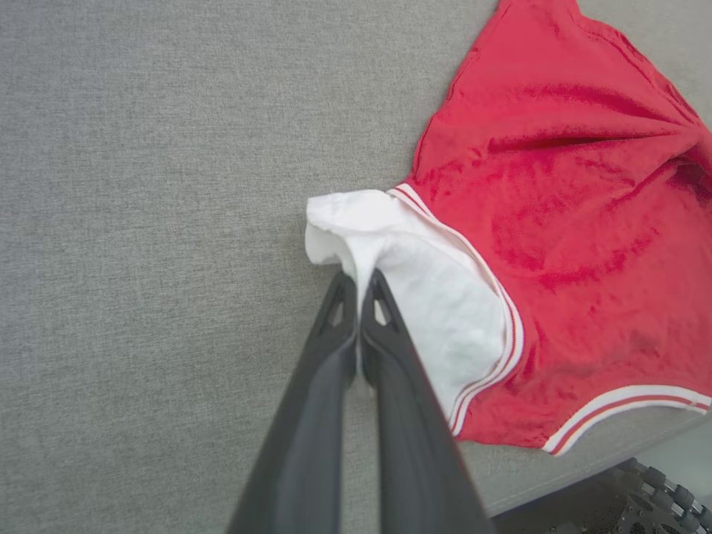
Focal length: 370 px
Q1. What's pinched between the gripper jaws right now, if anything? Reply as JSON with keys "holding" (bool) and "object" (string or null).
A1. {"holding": true, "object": "white part of a garment"}

Q2. Say the depth of the spot seen at <656, 497>. Use mm.
A2. 416 mm from the camera.

Q3. Please tell me the depth of the surface at <58, 78> as seen from the camera. Use mm.
A3. Roughly 183 mm.

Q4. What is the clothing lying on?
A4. a grey fabric-like surface

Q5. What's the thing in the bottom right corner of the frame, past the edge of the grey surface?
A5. It's a dark mechanical-looking part with chunky, ridged segments, partly cut off by the frame.

